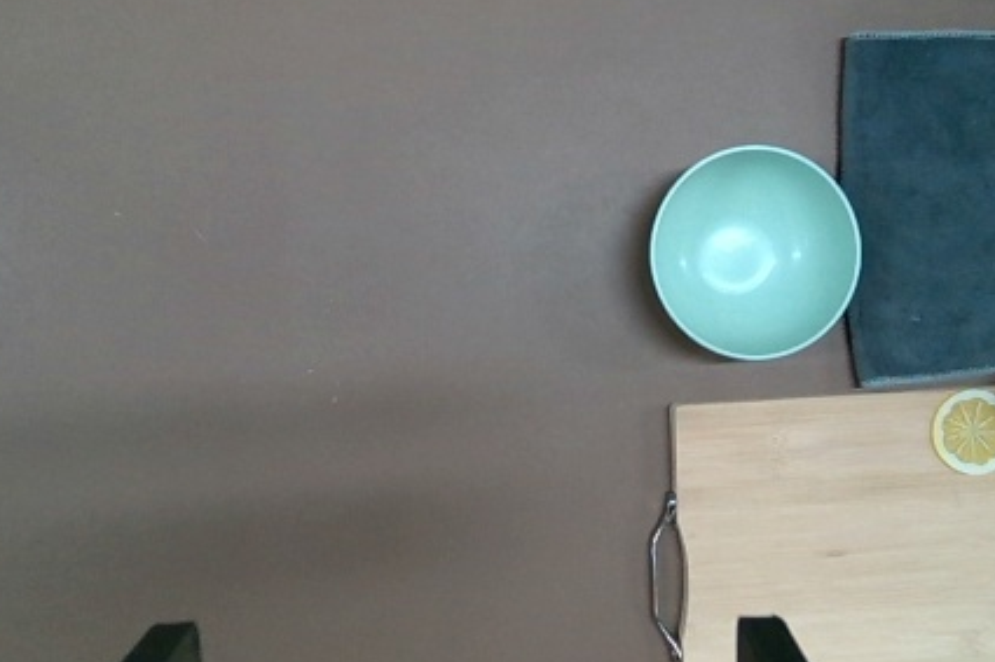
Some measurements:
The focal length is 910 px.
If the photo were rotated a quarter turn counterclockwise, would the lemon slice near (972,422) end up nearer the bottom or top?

top

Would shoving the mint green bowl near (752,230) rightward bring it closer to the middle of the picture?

no

